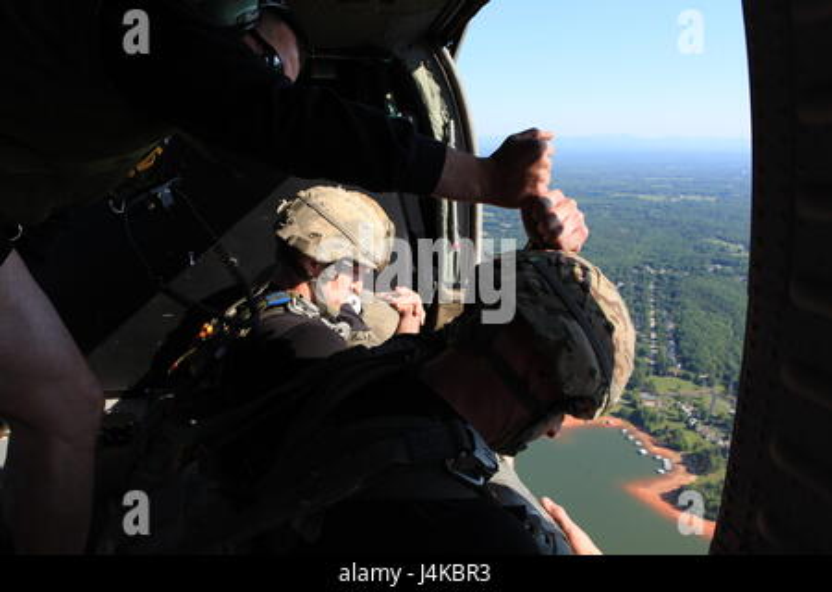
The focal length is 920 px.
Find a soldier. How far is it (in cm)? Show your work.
Pixel: (431, 426)
Opposite edges: (191, 541), (627, 315)
Span in the image = sqrt((627 - 191)^2 + (541 - 315)^2) = 491 px
Real span ≈ 69.1 cm
Depth = focal length * real span / span in the image = 920 * 69.1 / 491 = 129.5 cm
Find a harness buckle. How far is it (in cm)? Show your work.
Pixel: (474, 461)
Opposite edges: (474, 430), (474, 485)
Span in the image = 485 - 430 = 55 px
Real span ≈ 7.4 cm
Depth = focal length * real span / span in the image = 920 * 7.4 / 55 = 123.8 cm
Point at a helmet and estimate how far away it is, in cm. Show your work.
Pixel: (564, 330)
Opposite edges: (501, 259), (620, 396)
Span in the image = sqrt((620 - 501)^2 + (396 - 259)^2) = 181 px
Real span ≈ 27.2 cm
Depth = focal length * real span / span in the image = 920 * 27.2 / 181 = 138.3 cm
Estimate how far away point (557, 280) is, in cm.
138.5
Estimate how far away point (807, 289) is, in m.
1.070
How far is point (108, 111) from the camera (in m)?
1.331
